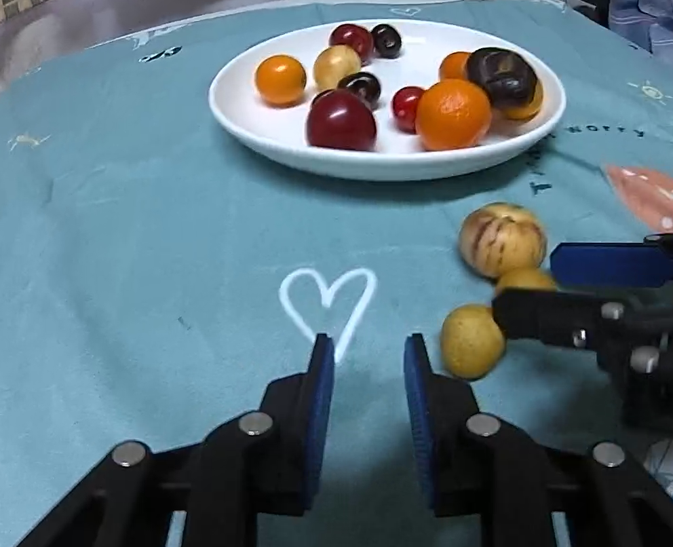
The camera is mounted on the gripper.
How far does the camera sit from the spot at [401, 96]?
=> Around 23.8 centimetres.
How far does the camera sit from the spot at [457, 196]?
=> Around 21.9 centimetres.
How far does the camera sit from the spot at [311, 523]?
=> Around 12.1 centimetres.
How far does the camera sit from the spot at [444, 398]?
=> Around 9.1 centimetres.
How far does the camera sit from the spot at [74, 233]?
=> Around 21.7 centimetres.
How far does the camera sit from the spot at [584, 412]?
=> Around 13.4 centimetres.
